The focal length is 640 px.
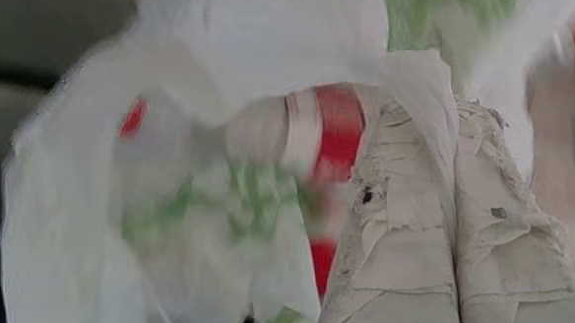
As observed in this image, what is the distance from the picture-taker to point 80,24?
29.46 inches

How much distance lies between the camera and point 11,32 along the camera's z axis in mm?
756

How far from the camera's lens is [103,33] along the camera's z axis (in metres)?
0.747

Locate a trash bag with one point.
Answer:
[193,95]

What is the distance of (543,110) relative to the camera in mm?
708
